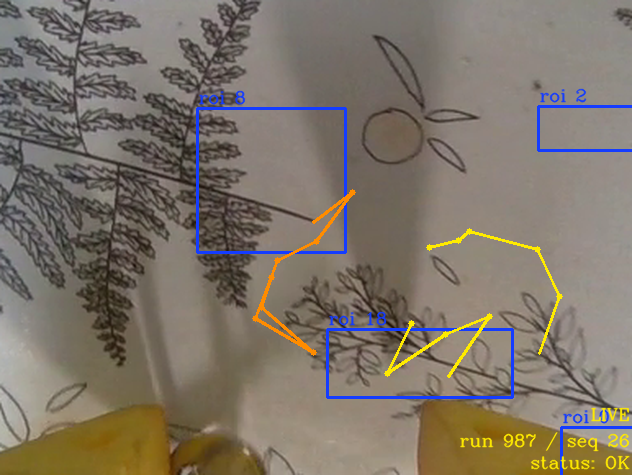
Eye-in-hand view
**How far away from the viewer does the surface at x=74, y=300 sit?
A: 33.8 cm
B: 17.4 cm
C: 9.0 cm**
C

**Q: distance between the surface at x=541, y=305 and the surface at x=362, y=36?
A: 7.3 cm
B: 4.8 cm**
B

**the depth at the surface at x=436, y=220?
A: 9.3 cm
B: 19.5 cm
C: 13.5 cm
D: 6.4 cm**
A

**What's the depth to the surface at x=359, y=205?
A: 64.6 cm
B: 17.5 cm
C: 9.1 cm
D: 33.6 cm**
C

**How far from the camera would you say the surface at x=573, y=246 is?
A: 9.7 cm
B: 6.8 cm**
A

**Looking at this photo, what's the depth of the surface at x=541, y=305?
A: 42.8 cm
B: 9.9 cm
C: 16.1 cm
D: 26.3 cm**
B

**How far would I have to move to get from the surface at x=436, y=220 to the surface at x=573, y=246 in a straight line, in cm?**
2.2 cm

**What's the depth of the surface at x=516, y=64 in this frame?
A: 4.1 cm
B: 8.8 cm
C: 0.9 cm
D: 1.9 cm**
B

